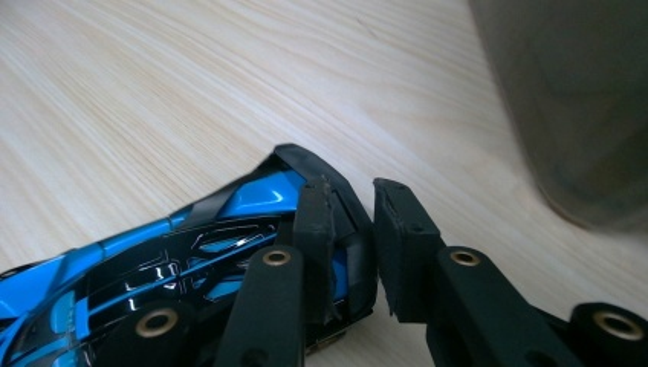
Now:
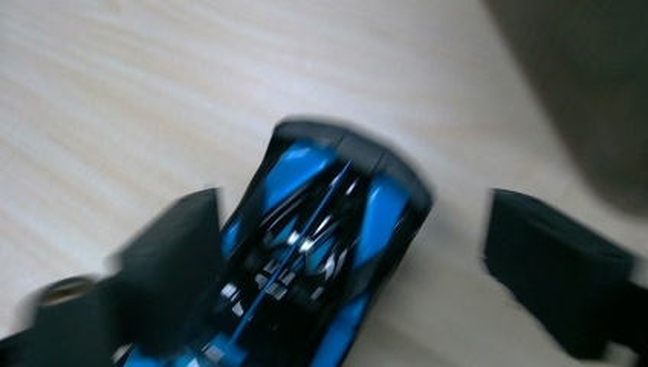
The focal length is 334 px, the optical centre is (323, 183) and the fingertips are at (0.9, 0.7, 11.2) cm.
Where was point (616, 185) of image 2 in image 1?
[564, 194]
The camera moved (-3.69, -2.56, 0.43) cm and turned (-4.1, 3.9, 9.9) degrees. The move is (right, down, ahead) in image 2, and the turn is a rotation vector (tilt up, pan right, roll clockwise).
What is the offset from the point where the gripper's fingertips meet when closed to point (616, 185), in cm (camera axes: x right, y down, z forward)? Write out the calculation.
Same point in image 1: (564, 194)
Lens distortion: small
Without the rotation = (564, 194) rotated by (4.1, -3.9, -9.9) degrees = (528, 132)
Parallax in x = 528 - 616 = -88 px
Pixels from centre = 528 - 323 = 205 px
Depth = (focal length × move right - pixels from centre × move ahead) / parallax = (334 × (-3.69) - 205 × 0.43) / (-88) = (-1232.46 - 88.15) / (-88) = -1320.61 / (-88) = 15.0 cm
Right of the camera = (x - centre x) × depth / focal length = (616 - 323) × 15.0 / 334 = 13.2 cm
Down from the camera = (y - centre y) × depth / focal length = (185 - 183) × 15.0 / 334 = 0.1 cm
Offset = (right, down, depth) - fingertips = (13.2, 0.1, 15.0) - (0.9, 0.7, 11.2) = (12.3, -0.6, 3.8) cm
Would the fingertips close on that exact spot? no
